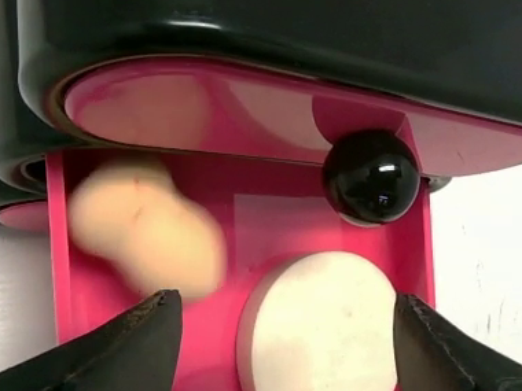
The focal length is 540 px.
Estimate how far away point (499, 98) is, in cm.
16.8
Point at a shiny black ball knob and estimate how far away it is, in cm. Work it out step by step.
Pixel: (371, 174)
Edge pixels: (323, 177), (419, 177)
Size in pixels = 419 - 323 = 96 px
Real size: about 3.0 cm
Depth = focal length * real size / size in pixels = 540 * 3.0 / 96 = 16.9 cm
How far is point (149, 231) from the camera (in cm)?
17.1
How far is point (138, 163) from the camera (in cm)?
17.4
